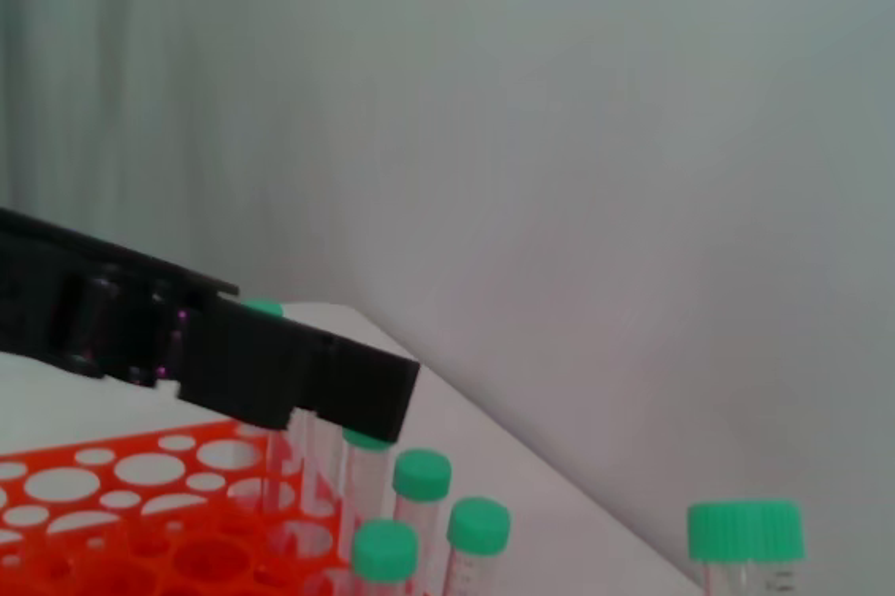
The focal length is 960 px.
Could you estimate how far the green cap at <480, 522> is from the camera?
approx. 313 millimeters
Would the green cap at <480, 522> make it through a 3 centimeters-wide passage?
yes
